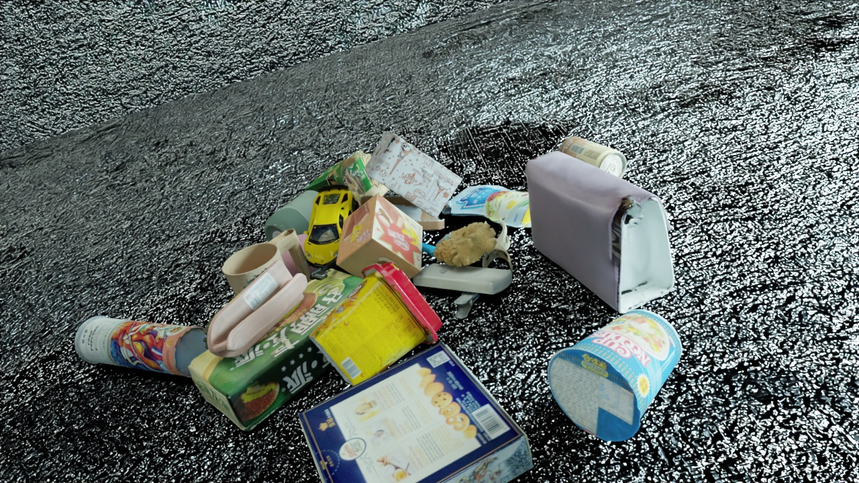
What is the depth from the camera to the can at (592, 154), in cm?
103.1
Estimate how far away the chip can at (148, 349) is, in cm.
88.3
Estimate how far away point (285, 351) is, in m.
0.767
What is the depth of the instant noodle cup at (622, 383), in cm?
59.8
